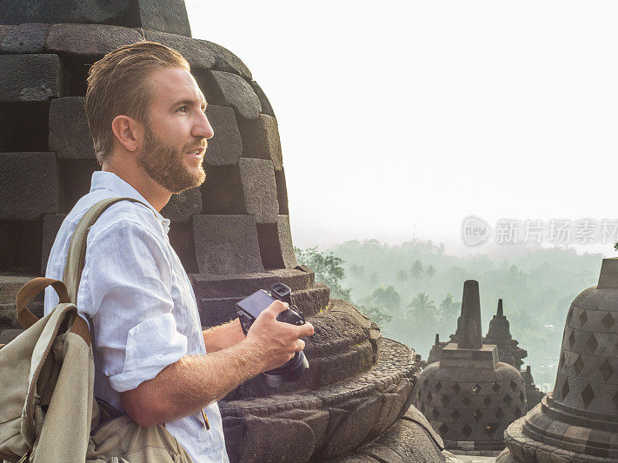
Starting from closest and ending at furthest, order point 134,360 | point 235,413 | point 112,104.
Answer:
point 134,360 → point 112,104 → point 235,413

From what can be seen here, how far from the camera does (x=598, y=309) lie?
7143 mm

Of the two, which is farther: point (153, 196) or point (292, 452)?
point (292, 452)

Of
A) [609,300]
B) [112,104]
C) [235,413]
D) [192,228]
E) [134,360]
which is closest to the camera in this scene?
[134,360]

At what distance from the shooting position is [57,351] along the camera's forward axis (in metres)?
1.36

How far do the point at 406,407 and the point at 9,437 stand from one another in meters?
3.06

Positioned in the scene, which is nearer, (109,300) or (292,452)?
(109,300)

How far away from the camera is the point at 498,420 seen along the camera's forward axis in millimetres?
10369

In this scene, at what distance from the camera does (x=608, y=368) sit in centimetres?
697

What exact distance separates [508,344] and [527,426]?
25.3ft

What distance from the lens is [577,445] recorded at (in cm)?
683

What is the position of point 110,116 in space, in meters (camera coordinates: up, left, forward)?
(0.28, 0.48, 1.62)

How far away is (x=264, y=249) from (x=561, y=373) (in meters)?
4.65

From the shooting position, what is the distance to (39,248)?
151 inches

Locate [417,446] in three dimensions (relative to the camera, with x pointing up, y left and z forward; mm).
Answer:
(-1302, -656, 4008)

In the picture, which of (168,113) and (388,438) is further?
(388,438)

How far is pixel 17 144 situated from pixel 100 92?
8.46 ft

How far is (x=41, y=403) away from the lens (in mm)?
1362

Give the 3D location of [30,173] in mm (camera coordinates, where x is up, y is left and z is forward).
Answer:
(329, 1570, 3745)

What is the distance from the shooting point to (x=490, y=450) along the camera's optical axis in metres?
10.2

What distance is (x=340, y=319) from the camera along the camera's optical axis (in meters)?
3.98

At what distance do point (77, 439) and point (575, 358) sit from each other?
6872 mm

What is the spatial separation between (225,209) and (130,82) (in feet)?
8.11
